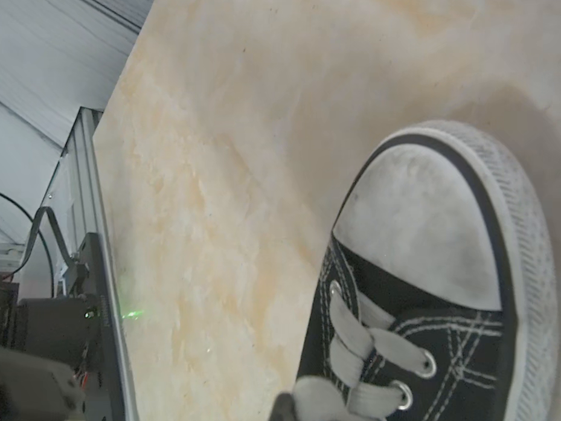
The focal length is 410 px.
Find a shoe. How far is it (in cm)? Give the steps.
Position in the image: (429, 339)
Endpoints: (315, 294), (557, 342)
Size in the image = √((557 − 315)² + (342 − 294)²) = 247 px
True size ≈ 8.6 cm
Depth = focal length × true size ÷ size in the image = 410 × 8.6 ÷ 247 = 14.3 cm
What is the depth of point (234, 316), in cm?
26.2
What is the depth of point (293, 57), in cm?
26.8
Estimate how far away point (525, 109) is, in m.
0.157
